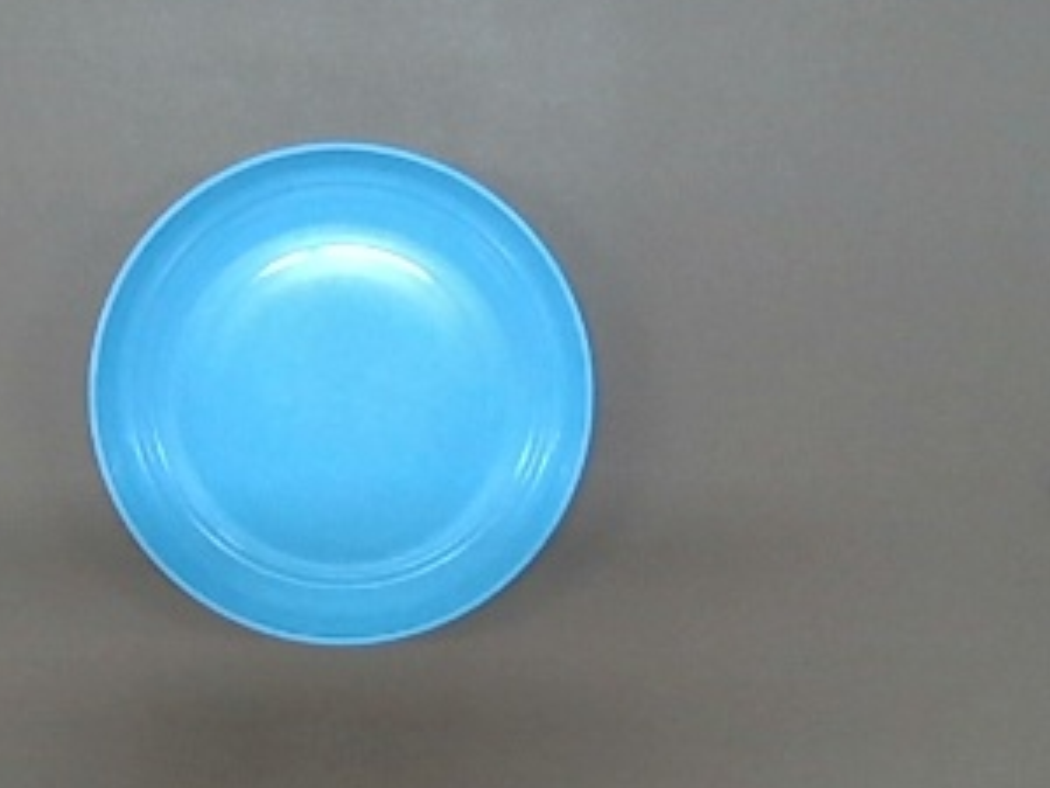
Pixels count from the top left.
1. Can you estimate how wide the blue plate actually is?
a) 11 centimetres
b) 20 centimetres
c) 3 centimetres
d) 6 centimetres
b
